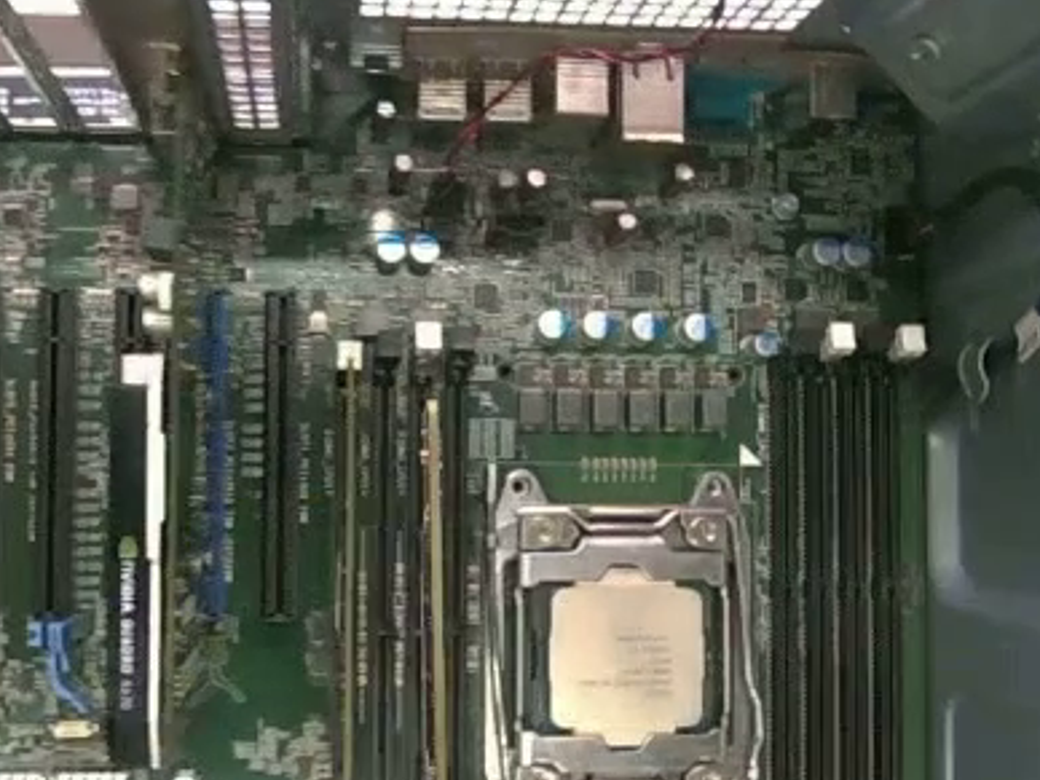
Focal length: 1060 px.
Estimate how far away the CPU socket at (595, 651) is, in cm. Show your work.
Real size ~ 7.4 cm
Opposite edges: (489, 650), (749, 654)
Apparent size = sqrt((749 - 489)**2 + (654 - 650)**2) = 260 px
Distance = focal length * real size / apparent size = 1060 * 7.4 / 260 = 30.2 cm
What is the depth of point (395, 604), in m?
0.294
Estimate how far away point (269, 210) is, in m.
0.298
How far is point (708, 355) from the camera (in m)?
0.304
